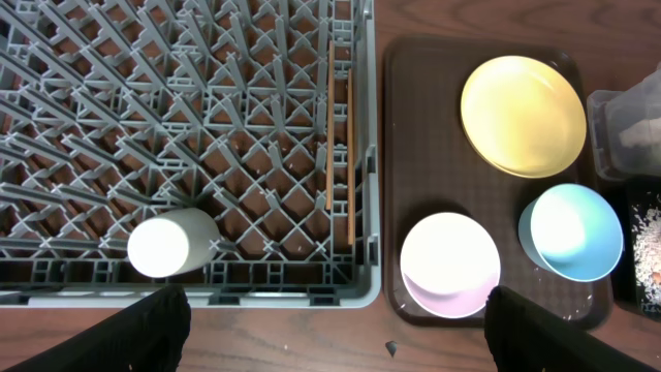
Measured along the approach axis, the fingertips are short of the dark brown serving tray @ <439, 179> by 0.345 m.
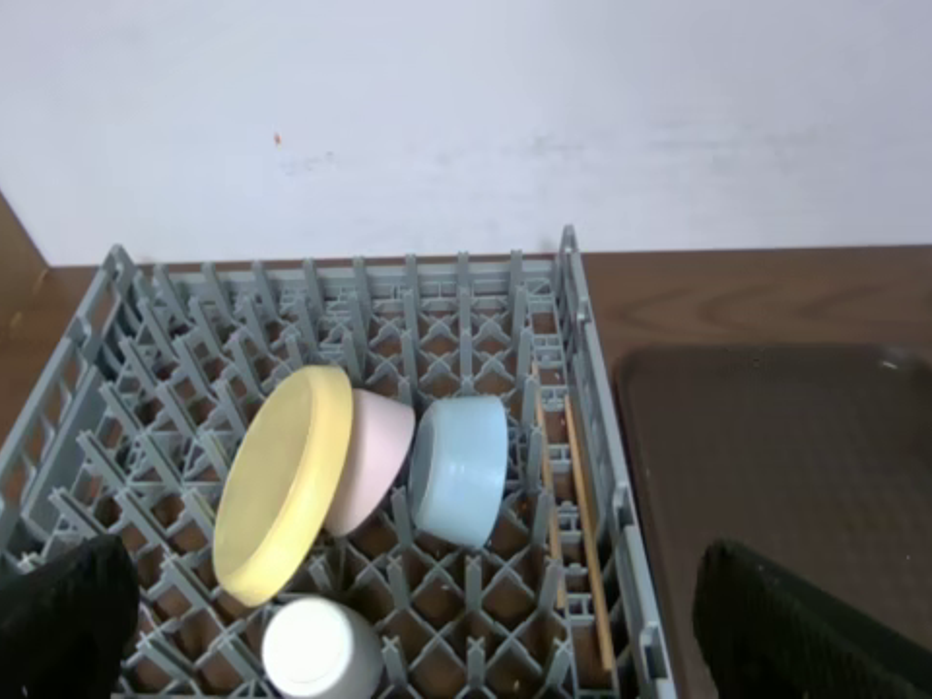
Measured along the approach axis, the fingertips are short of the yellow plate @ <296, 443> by 0.291 m.
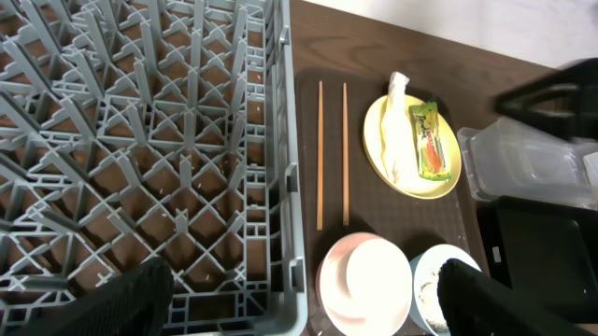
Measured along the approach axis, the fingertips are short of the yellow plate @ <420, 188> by 0.346 m.
